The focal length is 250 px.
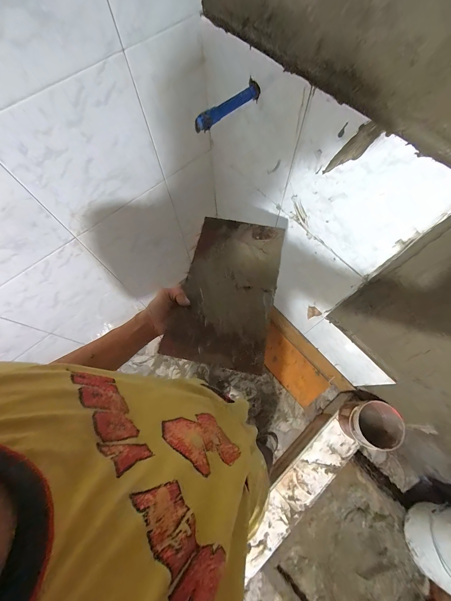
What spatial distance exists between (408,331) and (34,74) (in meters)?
0.95

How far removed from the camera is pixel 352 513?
105.2 centimetres

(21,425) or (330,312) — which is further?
(330,312)

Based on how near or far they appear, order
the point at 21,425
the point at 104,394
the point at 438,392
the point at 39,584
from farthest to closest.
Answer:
the point at 438,392 → the point at 104,394 → the point at 21,425 → the point at 39,584

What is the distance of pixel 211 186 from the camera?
0.88m

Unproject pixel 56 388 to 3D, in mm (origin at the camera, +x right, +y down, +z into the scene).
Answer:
(-161, 84, 237)

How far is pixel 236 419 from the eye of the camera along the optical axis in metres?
0.50

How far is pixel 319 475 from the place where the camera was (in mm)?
1055

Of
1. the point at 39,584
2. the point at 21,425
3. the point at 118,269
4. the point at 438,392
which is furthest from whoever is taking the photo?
the point at 118,269

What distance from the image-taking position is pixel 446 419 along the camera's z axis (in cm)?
78.2

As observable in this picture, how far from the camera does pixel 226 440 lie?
1.291 feet

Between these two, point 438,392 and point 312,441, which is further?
point 312,441

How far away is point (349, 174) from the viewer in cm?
47.3

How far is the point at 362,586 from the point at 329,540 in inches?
7.28

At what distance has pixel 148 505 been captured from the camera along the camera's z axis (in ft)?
0.65

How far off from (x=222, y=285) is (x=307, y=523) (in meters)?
1.14

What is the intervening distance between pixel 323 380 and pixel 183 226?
39.84 inches

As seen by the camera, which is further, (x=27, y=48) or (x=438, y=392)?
(x=438, y=392)

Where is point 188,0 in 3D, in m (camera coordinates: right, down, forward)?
(-0.078, -0.628, 0.523)

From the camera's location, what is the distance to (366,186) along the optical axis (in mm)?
463

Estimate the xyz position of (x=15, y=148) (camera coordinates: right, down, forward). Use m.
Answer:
(-0.385, -0.279, 0.459)

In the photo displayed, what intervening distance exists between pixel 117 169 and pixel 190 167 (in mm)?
249

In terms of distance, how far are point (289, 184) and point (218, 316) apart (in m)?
0.38
